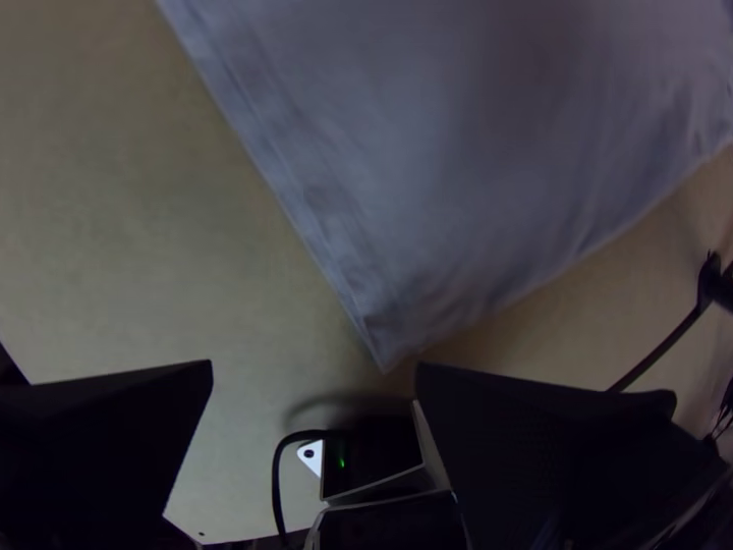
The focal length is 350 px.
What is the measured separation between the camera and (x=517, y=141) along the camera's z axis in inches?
6.64

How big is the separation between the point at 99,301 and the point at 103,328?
2.0 centimetres

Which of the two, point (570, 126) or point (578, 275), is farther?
point (578, 275)

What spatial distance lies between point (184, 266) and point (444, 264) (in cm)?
14.2

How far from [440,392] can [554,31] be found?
207 millimetres

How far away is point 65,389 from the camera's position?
1.80 inches

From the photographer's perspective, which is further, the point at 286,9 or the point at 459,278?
the point at 459,278

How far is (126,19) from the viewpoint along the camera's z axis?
12.5cm

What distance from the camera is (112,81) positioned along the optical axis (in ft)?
0.450

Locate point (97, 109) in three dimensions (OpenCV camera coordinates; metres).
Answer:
(-0.150, -0.098, 0.141)

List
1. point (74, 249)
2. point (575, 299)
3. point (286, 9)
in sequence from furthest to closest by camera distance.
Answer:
point (575, 299)
point (74, 249)
point (286, 9)

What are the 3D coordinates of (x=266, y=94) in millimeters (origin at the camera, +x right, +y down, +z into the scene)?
(-46, -90, 152)

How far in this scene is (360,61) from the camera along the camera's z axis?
0.496ft

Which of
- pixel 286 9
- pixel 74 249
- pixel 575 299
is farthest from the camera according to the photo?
pixel 575 299

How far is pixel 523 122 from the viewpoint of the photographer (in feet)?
0.544

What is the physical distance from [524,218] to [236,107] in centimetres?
16.4

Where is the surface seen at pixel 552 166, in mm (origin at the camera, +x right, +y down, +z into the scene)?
(108, -61, 174)

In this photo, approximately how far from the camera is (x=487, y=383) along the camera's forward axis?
0.244 ft

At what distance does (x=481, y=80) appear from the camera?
0.158 m

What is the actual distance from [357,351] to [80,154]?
0.206 m

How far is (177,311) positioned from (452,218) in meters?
0.163

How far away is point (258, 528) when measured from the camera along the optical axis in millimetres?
258

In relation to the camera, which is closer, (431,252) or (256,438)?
(431,252)
